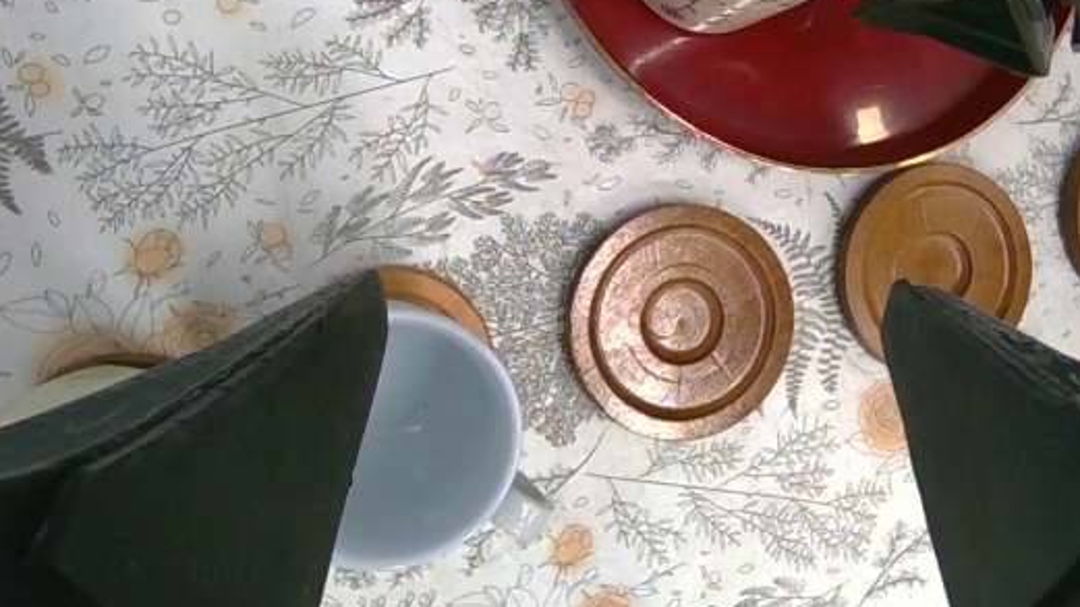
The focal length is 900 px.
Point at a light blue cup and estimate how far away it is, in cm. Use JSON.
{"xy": [440, 485], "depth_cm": 30.4}
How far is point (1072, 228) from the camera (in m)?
0.477
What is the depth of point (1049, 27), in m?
0.309
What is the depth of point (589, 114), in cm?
41.0
